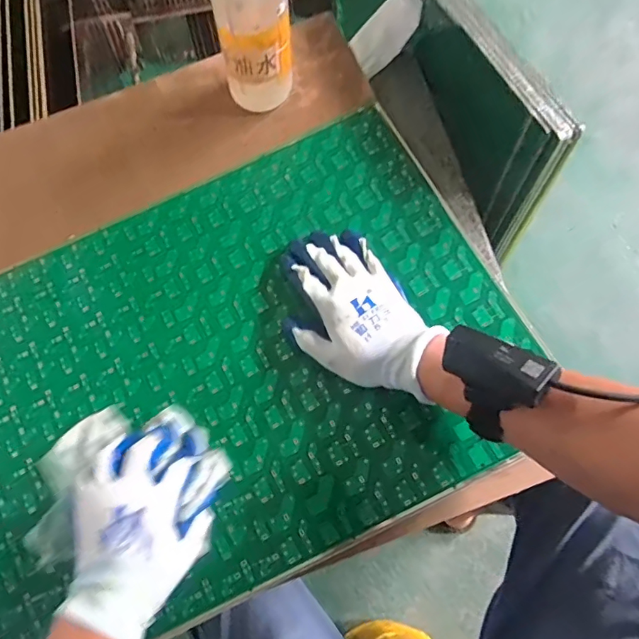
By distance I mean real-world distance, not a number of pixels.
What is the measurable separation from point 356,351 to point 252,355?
107mm

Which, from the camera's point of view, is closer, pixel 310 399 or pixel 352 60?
pixel 310 399

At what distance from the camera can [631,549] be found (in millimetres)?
414

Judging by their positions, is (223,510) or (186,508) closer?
(186,508)

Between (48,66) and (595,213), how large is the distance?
1109mm

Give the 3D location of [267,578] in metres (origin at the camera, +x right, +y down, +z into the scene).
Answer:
(-0.045, 0.225, 0.375)

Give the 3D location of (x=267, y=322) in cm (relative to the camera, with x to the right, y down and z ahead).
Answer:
(-5.4, 0.5, 46.6)

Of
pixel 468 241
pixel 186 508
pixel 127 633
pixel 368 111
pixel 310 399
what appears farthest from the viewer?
pixel 368 111

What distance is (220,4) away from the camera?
44.7cm

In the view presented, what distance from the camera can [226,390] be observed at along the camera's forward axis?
1.426 feet

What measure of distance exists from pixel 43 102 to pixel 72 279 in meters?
0.42

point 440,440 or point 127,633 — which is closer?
point 127,633

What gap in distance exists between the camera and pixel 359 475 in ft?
1.34

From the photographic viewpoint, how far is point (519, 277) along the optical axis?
3.562 feet

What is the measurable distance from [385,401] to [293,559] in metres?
0.17

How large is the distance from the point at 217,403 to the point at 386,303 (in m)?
0.18

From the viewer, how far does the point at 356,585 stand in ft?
2.75

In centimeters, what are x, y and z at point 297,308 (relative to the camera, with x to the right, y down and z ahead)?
(-2.4, -1.0, 46.8)

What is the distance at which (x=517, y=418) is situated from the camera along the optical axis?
1.117 feet

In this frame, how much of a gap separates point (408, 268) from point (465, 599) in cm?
70.0

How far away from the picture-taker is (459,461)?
420 mm

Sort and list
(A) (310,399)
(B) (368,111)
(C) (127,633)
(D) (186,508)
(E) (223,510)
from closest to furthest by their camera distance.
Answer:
(C) (127,633) → (D) (186,508) → (E) (223,510) → (A) (310,399) → (B) (368,111)

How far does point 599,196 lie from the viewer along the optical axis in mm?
1210
